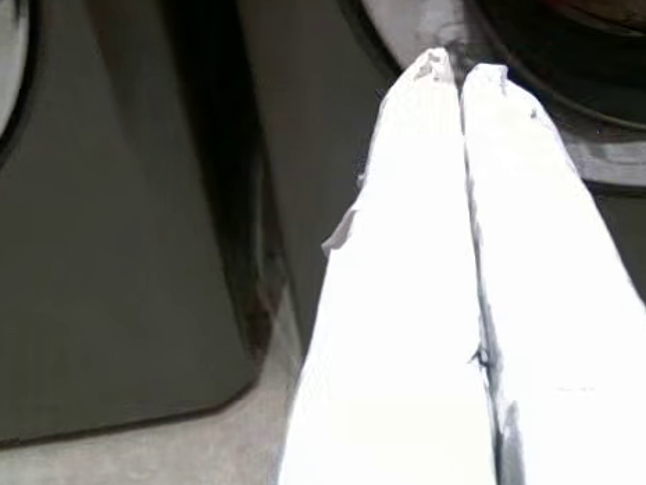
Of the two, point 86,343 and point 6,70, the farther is point 86,343.
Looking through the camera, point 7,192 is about 721 mm away.
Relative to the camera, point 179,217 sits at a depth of 777 mm.
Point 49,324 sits 844 mm from the camera.
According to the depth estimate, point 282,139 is 707 mm from the camera.
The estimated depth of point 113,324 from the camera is 855 mm.
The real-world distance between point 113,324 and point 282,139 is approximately 266 mm.
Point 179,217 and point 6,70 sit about 200 mm from each other.
